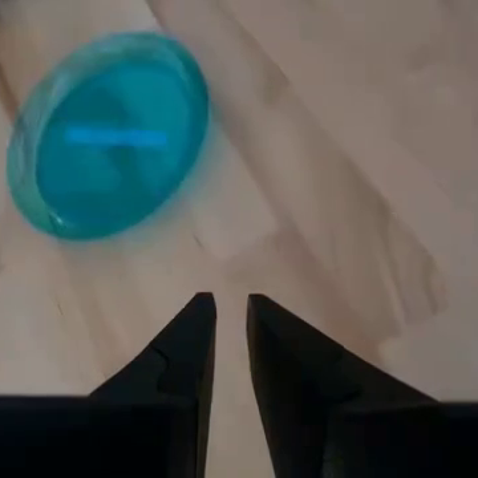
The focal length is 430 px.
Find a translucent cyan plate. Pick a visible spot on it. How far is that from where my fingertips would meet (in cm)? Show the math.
Where the fingertips would meet: at (238, 318), depth ≈ 11.0 cm
Translucent cyan plate: at (110, 125), depth ≈ 31.3 cm
Forward = object depth - fingertip depth = 31.3 - 11.0 = 20.3 cm
Right of the fingertips ≈ -7.4 cm
Down from the fingertips ≈ -10.5 cm
Total distance = sqrt(forward^2 + right^2 + down^2) = sqrt(20.3^2 + (-7.4)^2 + (-10.5)^2) = 24.0 cm
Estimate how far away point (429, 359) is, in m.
0.199
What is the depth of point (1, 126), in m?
0.354
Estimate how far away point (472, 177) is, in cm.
21.7
